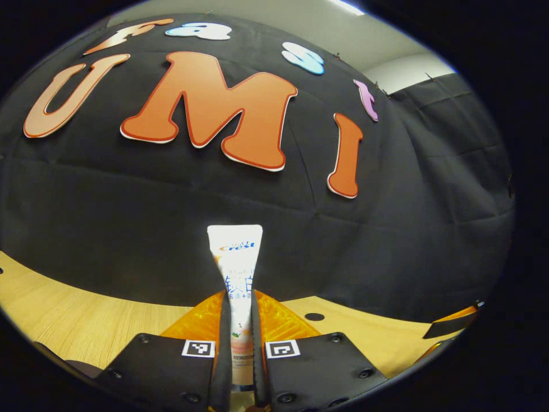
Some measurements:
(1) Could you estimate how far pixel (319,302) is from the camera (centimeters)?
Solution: The depth is 61.2 cm.
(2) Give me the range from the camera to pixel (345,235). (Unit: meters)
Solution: Depth: 0.680 m.
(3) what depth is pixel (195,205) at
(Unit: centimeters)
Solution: I'd say 36.7 cm.
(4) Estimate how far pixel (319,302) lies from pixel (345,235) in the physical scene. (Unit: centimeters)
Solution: Straight line: 31.6 cm.
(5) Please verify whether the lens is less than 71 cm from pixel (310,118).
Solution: Yes.
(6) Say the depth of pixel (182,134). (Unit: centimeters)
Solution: It's roughly 32.4 cm from the lens.
